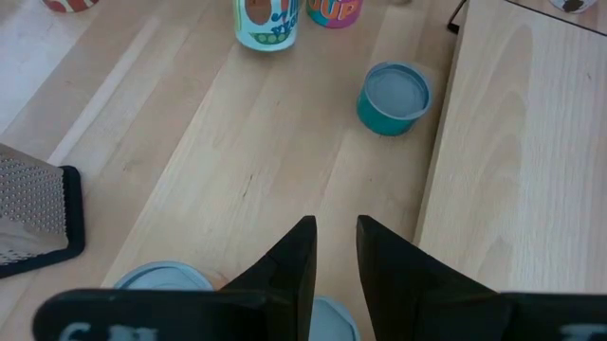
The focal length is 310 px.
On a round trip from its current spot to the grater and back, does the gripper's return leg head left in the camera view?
No
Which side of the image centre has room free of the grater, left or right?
Right
